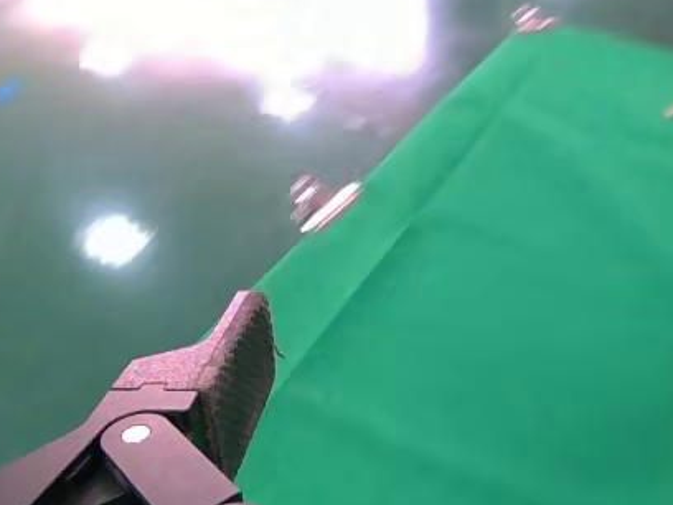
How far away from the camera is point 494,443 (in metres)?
0.556

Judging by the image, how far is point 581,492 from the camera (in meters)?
0.521

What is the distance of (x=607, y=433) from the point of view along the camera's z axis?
55.4cm

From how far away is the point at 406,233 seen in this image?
72.7cm

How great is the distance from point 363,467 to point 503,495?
109 mm

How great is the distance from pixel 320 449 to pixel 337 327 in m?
0.121

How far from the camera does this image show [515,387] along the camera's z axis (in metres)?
0.593

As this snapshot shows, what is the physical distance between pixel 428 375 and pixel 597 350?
6.14 inches

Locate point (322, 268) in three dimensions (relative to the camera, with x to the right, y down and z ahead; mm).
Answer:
(-11, 16, 699)

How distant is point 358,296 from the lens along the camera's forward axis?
0.673 m

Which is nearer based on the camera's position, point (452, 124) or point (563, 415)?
point (563, 415)

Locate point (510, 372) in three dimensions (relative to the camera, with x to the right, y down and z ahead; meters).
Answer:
(0.150, 0.104, 0.602)

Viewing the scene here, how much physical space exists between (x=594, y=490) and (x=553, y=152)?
0.424 m

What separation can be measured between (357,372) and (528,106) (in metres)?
0.453

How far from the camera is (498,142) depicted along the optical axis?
2.722ft

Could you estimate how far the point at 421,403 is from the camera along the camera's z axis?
1.925ft

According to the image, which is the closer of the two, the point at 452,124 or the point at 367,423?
the point at 367,423

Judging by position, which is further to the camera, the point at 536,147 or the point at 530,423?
the point at 536,147

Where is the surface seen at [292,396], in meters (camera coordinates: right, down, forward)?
(-0.034, 0.119, 0.599)

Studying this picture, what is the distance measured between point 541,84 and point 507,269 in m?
0.343

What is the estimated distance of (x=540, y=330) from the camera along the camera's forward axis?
2.077ft
